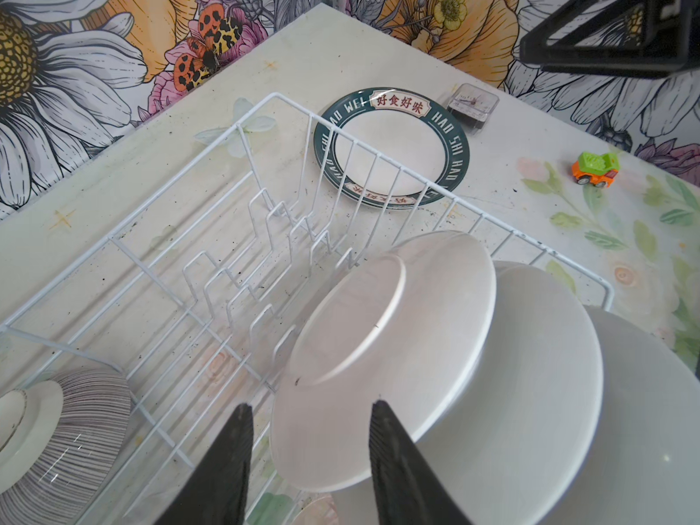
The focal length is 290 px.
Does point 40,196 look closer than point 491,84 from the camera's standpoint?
Yes

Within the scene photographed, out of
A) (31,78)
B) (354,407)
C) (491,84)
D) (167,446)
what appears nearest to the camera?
(354,407)

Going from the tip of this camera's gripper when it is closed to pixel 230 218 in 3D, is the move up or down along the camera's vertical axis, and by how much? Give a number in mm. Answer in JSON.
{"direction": "up", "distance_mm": 100}

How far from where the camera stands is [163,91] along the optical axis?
0.421 meters

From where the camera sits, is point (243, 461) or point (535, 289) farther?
point (535, 289)

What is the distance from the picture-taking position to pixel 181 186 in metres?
0.362

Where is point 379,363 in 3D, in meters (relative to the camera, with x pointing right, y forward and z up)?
(0.014, 0.159, -0.049)

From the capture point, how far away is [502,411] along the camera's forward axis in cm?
14.7

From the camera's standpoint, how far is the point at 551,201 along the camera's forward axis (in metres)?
0.425

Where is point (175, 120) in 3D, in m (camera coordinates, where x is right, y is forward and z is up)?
(-0.260, 0.403, 0.197)

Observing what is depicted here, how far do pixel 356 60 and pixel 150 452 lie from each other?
1.901 feet

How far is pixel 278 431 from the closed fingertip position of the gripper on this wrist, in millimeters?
108

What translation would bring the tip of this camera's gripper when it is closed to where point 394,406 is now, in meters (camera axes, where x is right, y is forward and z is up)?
(0.033, 0.049, -0.015)

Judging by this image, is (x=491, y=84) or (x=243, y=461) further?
(x=491, y=84)

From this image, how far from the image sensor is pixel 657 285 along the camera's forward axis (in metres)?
0.392

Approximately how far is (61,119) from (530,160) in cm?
63.2

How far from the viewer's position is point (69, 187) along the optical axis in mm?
339

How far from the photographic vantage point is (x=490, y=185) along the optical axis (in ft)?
1.384

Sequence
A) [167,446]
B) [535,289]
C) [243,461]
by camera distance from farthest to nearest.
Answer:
[167,446]
[535,289]
[243,461]

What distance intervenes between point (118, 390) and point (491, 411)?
0.896 feet

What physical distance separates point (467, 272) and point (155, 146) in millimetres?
428

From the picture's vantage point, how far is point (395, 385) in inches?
5.83

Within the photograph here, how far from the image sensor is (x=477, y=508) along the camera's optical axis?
13.1 centimetres

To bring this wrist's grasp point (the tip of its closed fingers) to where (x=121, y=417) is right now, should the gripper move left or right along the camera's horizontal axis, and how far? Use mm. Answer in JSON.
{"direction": "left", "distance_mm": 170}

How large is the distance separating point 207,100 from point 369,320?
431 mm

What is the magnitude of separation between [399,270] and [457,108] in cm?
35.0

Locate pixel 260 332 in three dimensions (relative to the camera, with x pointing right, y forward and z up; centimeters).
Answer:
(-9.6, 30.4, -6.8)
